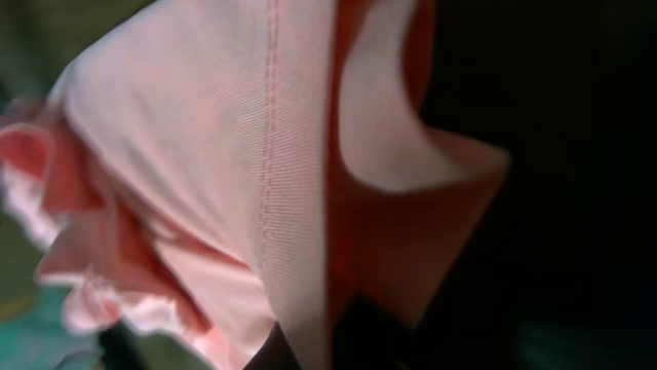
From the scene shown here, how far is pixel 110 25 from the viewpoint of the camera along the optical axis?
151 mm

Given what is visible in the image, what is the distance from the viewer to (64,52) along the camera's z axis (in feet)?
0.72

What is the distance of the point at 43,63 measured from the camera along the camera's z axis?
273mm

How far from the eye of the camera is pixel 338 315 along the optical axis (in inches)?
2.80

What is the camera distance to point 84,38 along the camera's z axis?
7.16 inches

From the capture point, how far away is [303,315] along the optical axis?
0.232ft
